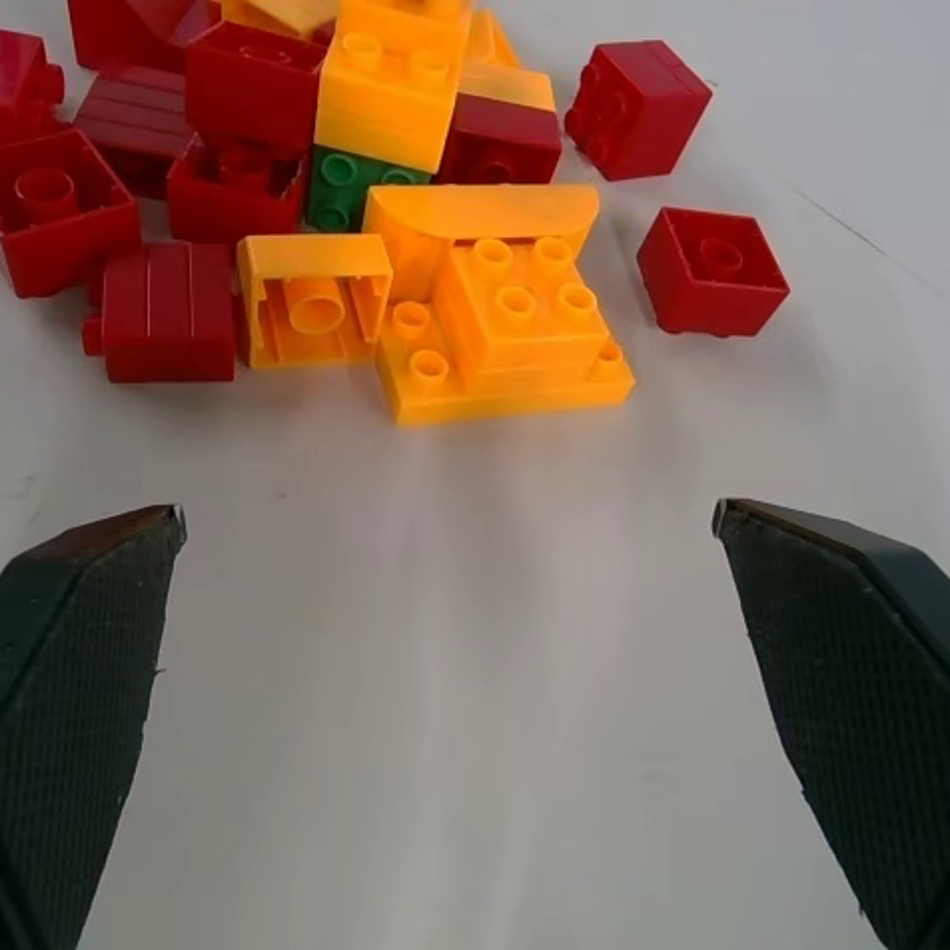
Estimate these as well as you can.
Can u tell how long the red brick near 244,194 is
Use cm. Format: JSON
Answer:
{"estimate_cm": 3.2}
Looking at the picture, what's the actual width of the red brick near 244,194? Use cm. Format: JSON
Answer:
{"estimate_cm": 2.2}
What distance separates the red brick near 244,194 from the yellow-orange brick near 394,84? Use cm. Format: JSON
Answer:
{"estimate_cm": 4.3}
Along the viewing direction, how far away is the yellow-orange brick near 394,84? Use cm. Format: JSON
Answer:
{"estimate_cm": 18.0}
